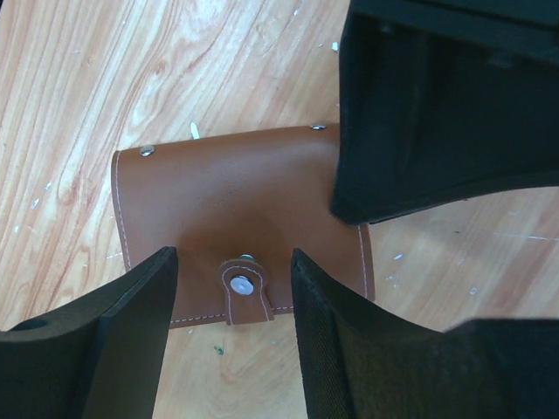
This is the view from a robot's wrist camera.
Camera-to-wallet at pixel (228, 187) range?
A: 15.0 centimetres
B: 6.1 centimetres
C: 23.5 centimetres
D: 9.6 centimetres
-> A
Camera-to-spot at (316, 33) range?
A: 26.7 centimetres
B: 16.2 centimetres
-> B
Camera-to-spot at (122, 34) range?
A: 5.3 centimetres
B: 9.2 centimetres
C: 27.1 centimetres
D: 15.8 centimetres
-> D
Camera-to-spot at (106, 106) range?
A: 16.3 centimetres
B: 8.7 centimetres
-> A
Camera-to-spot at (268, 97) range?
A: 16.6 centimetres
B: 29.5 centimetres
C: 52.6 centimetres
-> A
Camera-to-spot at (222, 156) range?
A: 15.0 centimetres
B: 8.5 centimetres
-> A
